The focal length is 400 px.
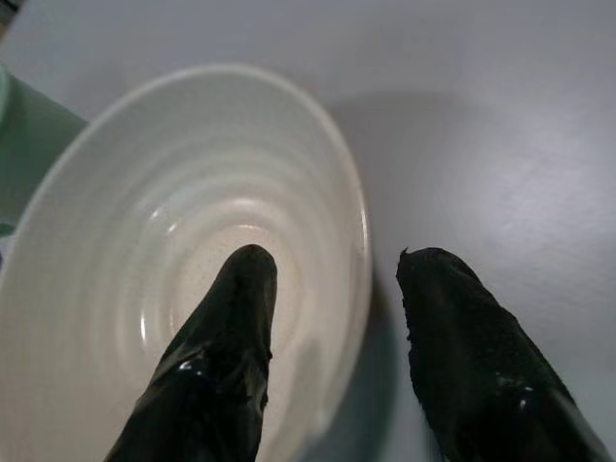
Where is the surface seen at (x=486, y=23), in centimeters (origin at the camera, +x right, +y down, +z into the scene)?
(7.8, -9.1, 17.2)

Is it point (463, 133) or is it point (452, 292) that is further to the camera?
point (463, 133)

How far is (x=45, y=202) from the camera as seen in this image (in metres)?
0.173

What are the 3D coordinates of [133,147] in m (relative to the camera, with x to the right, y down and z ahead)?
(-0.078, -0.037, 0.176)

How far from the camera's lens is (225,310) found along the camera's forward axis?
7.3 centimetres

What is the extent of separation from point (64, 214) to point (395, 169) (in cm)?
14.7

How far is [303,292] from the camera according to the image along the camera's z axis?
0.506 ft

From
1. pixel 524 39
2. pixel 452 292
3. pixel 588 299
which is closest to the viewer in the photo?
pixel 452 292

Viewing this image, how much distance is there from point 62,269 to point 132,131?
70 millimetres

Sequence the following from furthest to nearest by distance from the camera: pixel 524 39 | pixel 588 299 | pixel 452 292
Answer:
pixel 524 39, pixel 588 299, pixel 452 292

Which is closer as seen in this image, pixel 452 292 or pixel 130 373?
pixel 452 292

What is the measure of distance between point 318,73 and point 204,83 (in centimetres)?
6.3

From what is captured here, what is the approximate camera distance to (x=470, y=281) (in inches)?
3.11

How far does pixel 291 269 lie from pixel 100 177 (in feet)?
0.319

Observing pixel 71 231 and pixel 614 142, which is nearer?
pixel 614 142

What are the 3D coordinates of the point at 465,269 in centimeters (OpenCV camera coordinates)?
(3.4, 0.8, 8.6)

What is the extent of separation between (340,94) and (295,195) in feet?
0.193

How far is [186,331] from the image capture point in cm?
7.0

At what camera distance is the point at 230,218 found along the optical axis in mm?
179

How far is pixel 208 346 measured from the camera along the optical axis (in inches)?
2.58

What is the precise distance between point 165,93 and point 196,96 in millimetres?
13

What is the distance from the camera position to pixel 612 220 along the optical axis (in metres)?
0.126

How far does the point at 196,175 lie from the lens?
0.181m
